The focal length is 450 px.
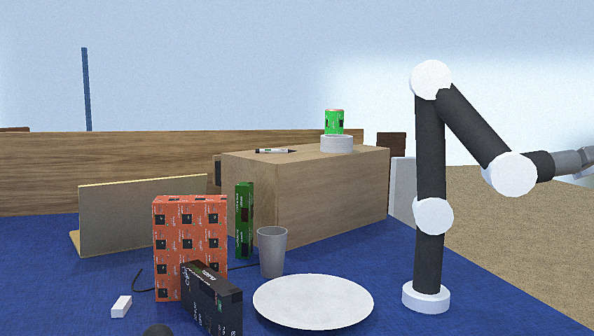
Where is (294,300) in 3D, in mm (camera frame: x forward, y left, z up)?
(935, 5, -276)

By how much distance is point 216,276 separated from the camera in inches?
32.95

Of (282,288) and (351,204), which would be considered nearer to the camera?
(282,288)

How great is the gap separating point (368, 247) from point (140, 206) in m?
0.63

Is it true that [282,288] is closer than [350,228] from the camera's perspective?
Yes

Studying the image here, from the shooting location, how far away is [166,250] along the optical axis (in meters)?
0.91

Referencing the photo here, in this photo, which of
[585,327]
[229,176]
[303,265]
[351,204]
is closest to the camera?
[585,327]

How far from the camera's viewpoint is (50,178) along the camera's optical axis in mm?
1506

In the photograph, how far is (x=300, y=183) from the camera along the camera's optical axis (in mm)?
1225

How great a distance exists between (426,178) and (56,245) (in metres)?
1.00

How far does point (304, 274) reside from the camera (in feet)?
3.35

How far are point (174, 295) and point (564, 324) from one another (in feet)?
2.53

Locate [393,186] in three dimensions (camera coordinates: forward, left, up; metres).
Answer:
(2.052, -0.439, -0.085)

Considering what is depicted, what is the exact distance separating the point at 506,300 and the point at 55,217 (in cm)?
136.1

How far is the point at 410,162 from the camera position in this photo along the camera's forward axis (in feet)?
6.69

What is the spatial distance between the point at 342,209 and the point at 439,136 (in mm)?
566

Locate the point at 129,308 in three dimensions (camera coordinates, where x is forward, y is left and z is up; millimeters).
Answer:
(899, 333, -280)

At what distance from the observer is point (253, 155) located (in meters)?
1.30

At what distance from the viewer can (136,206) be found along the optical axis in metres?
1.16

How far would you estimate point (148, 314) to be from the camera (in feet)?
2.87

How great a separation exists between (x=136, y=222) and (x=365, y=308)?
2.116 ft

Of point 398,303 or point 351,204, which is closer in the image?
point 398,303

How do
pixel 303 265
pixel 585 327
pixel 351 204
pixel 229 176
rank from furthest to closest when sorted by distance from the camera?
pixel 351 204 → pixel 229 176 → pixel 303 265 → pixel 585 327
